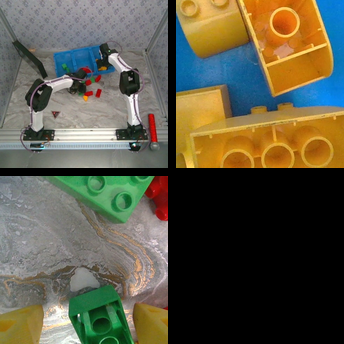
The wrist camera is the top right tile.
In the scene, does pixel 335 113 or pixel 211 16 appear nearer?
pixel 335 113

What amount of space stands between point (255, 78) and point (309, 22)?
51mm

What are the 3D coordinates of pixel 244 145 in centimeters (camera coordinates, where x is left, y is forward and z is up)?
(0.6, 8.5, -2.4)

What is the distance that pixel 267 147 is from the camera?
0.270 feet

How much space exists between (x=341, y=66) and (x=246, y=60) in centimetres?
6.3

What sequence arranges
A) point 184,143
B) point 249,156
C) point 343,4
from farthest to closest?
point 343,4 > point 184,143 > point 249,156

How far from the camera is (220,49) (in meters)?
0.129

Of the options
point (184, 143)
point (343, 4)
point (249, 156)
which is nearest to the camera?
point (249, 156)

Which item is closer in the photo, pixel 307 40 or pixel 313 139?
pixel 313 139

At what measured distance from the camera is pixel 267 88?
0.468 feet

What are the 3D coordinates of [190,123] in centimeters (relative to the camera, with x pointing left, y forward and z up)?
(3.4, 11.0, -2.0)

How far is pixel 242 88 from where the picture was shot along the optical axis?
0.142 meters

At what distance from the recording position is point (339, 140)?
91 mm

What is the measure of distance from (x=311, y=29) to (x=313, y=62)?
18 millimetres

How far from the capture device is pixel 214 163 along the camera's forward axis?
0.089m

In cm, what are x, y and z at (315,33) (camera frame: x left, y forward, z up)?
(-2.7, 10.7, 2.5)

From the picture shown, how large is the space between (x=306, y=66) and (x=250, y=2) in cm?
4.4

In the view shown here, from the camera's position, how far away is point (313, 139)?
84 millimetres

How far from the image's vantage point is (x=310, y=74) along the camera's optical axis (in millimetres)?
116

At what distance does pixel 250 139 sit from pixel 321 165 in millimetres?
30

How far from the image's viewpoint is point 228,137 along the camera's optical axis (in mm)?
90

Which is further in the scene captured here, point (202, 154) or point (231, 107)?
point (231, 107)
